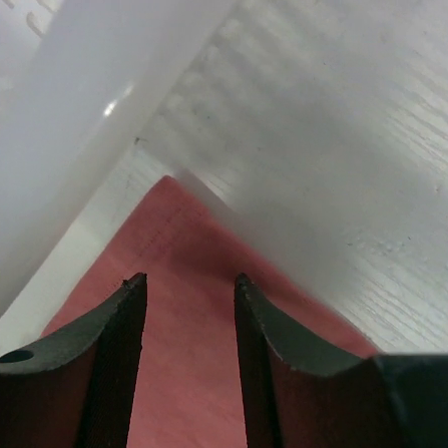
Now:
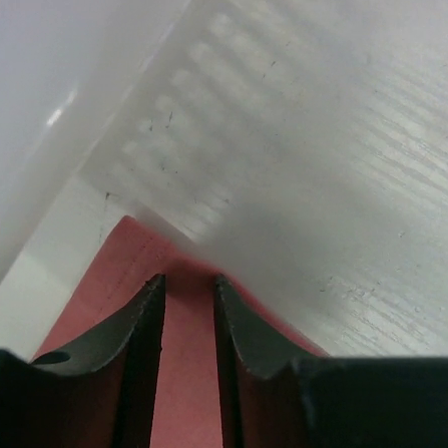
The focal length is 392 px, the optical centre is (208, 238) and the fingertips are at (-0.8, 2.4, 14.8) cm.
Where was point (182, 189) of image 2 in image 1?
[223, 150]
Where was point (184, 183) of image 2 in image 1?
[226, 143]
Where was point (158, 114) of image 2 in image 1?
[206, 67]
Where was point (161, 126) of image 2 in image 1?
[208, 80]
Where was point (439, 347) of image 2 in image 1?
out of view
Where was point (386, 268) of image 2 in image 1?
[417, 224]
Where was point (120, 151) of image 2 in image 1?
[165, 107]
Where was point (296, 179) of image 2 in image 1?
[334, 134]
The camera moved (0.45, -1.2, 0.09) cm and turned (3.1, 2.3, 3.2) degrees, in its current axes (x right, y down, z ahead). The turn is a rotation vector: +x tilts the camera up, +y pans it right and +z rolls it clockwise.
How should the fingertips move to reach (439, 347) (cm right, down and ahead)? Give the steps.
Same point in image 1: out of view, so can't triangulate
Depth ~ 13.3 cm
Right of the camera ~ 8.0 cm
Down from the camera ~ 3.7 cm
From the fingertips = (right, down, depth) - fingertips = (8.0, 3.7, 13.3) - (-0.8, 2.4, 14.8) = (8.8, 1.3, -1.5) cm
Between the fingers? no
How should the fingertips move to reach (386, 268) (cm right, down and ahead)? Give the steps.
Same point in image 1: (417, 224)
Lens distortion: small
Corrected for the turn = (417, 224) rotated by (-3.1, -2.3, -3.2) degrees = (396, 234)
Disparity in y = 234 - 268 = -34 px
Pixels from centre = 234 - 238 = -4 px
Depth = (focal length * move down - pixels from centre * move ahead) / disparity = (392 * (-1.2) - (-4) * 0.09) / (-34) = (-470.4 - (-0.36)) / (-34) = -470.04 / (-34) = 13.8 cm
Right of the camera = (x - centre x) * depth / focal length = (386 - 208) * 13.8 / 392 = 6.3 cm
Down from the camera = (y - centre y) * depth / focal length = (268 - 238) * 13.8 / 392 = 1.1 cm
From the fingertips = (right, down, depth) - fingertips = (6.3, 1.1, 13.8) - (-0.8, 2.4, 14.8) = (7.1, -1.3, -1.0) cm
Between the fingers? no
